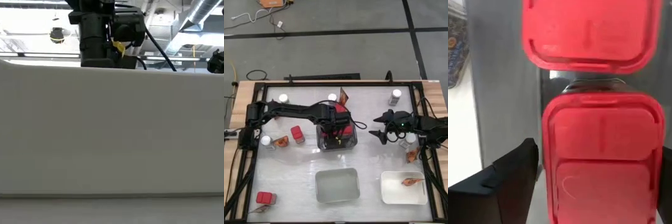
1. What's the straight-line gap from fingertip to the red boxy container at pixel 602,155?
approximately 3.3 cm
